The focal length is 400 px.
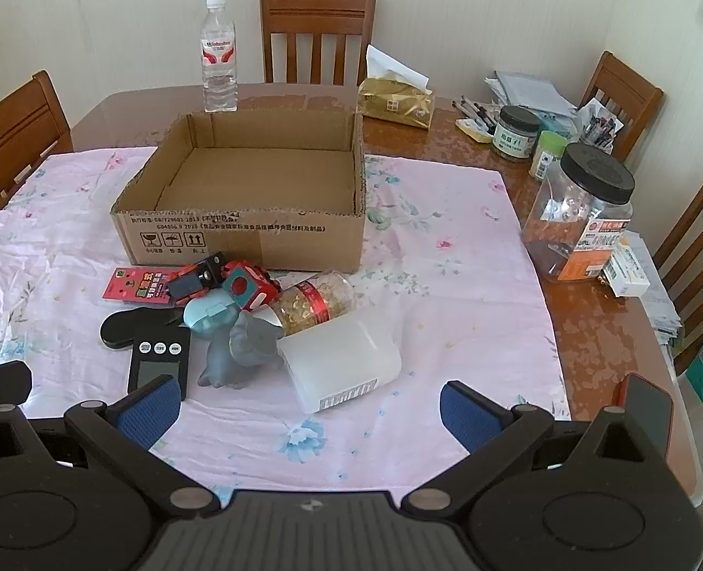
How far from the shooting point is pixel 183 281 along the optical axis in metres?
0.348

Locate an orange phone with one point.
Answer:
(645, 418)

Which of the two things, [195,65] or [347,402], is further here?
[195,65]

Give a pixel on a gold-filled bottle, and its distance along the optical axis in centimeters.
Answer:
[317,302], 33.8 centimeters

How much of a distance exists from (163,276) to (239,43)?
122.7cm

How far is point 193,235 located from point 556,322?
38.8 centimetres

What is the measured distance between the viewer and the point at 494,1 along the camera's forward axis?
1.107m

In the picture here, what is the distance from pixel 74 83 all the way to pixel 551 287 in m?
1.816

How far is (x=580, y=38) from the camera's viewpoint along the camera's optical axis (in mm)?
1158

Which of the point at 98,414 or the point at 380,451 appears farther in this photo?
the point at 380,451

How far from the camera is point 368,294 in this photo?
401mm

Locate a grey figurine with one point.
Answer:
[244,350]

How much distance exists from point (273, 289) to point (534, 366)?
0.846 feet

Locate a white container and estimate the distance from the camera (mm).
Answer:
(339, 358), 309 mm

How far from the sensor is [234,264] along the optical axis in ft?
1.161

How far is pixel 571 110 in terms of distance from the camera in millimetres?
1130

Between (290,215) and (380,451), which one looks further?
(290,215)

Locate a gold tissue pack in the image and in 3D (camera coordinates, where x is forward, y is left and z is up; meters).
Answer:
(396, 103), at (0.643, -0.082, 0.311)

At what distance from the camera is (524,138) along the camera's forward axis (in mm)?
587

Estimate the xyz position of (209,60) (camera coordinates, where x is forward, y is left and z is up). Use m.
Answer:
(0.571, 0.230, 0.380)

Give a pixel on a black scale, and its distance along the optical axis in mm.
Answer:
(160, 358), 315 mm

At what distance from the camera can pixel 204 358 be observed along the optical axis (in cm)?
33.6

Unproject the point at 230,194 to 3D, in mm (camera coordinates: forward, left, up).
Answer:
(471, 146, 112)
